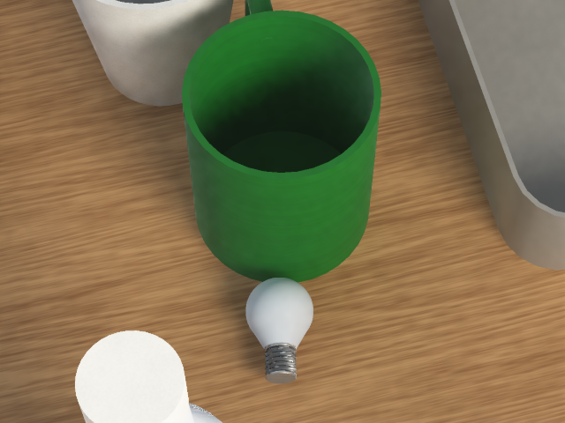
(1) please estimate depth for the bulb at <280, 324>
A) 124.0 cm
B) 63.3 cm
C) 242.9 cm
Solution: B
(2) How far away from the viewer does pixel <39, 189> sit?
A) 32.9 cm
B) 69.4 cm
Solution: B
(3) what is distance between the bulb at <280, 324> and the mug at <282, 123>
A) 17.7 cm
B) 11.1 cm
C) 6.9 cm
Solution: B
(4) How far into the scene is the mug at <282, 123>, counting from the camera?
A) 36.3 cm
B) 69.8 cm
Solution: B
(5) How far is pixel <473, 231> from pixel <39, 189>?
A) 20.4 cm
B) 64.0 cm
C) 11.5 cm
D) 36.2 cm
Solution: A
